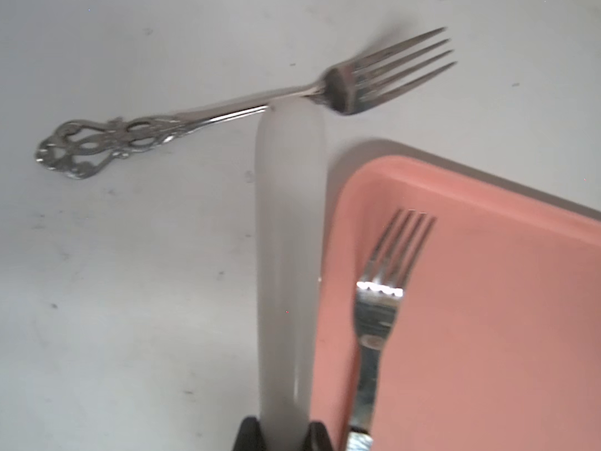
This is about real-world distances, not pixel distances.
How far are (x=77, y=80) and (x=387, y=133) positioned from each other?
0.159m

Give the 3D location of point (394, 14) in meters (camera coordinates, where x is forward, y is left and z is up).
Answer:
(0.218, -0.054, 0.114)

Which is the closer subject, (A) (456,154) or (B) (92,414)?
(B) (92,414)

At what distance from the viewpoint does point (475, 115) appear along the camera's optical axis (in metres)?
0.225

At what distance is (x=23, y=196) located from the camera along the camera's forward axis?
0.533 ft

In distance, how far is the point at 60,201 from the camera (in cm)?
16.6

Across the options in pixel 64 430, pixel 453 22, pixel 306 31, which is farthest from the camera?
pixel 453 22

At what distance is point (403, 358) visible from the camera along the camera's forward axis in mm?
195

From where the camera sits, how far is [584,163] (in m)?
0.241

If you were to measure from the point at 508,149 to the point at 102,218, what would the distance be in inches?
8.93

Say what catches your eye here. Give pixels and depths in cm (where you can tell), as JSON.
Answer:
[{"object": "spoon", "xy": [287, 274]}, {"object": "ornate silver fork", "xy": [221, 114], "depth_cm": 18.7}]

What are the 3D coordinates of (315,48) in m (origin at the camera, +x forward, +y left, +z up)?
(0.204, -0.008, 0.090)

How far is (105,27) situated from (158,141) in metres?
0.058

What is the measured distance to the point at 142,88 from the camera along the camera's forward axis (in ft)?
0.589

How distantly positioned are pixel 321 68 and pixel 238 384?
15.9cm

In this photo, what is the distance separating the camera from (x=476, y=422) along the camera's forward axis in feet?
0.665

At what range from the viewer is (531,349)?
0.706 feet
